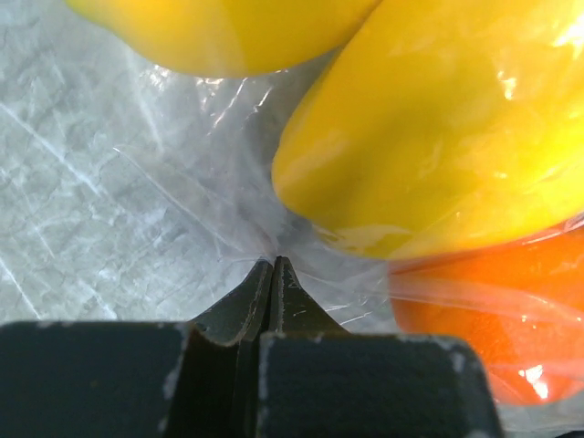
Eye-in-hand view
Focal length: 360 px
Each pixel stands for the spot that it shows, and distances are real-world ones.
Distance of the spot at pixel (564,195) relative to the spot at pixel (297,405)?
9.4 centimeters
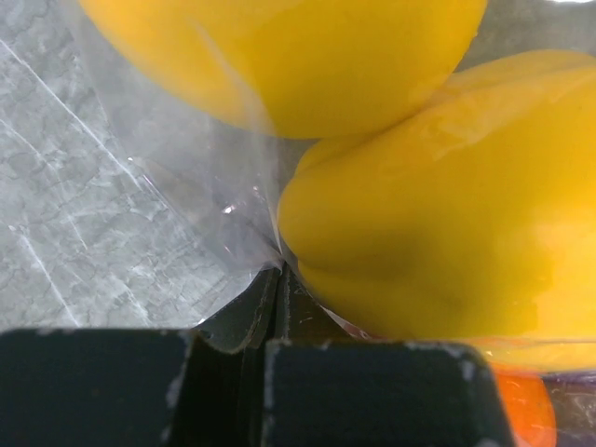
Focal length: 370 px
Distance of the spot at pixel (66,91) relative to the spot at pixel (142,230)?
5.6 centimeters
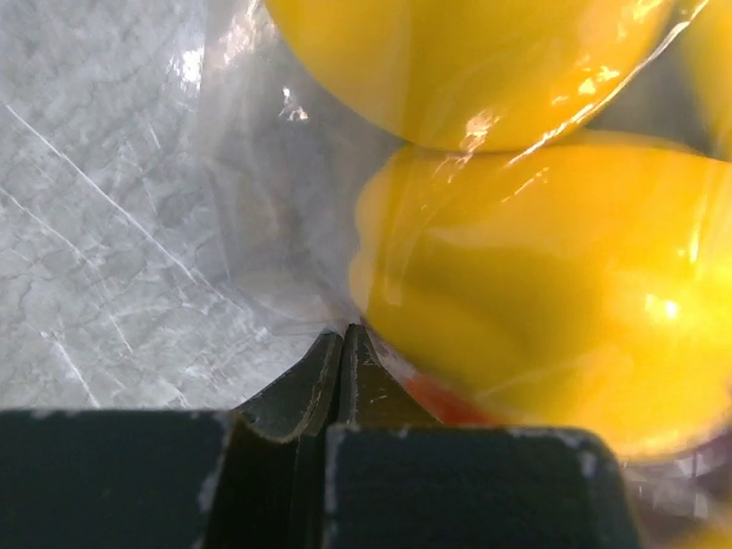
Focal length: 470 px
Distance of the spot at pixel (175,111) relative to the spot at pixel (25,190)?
5.4 centimeters
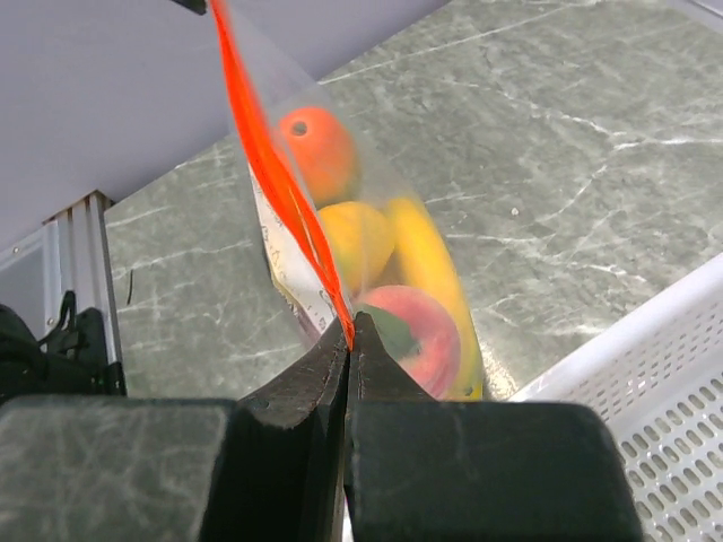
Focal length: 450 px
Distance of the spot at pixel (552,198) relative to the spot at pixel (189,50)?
45.6 centimeters
